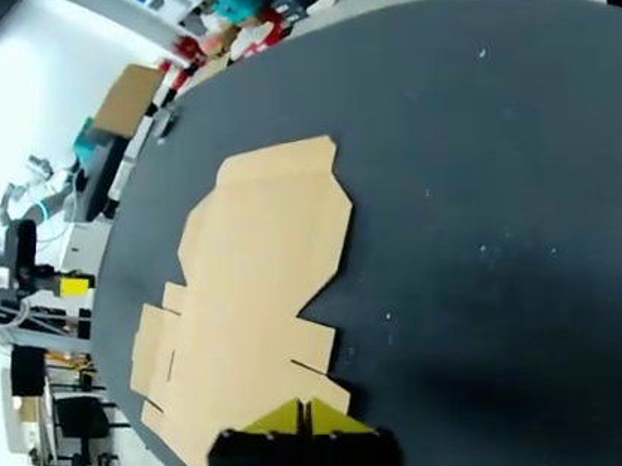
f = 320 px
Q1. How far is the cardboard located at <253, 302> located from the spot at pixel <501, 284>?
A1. 22.4 centimeters

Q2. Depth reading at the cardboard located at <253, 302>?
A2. 30.1 centimeters

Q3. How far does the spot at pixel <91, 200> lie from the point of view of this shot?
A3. 109.5 centimeters

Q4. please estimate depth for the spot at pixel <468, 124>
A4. 22.7 centimeters

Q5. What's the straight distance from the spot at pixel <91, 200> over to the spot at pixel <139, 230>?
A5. 80.8 centimeters

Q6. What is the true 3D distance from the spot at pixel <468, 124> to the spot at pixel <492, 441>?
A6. 23.7 centimeters

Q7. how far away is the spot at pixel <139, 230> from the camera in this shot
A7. 55.8 centimeters

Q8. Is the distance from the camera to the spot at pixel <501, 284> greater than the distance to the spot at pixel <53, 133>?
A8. no

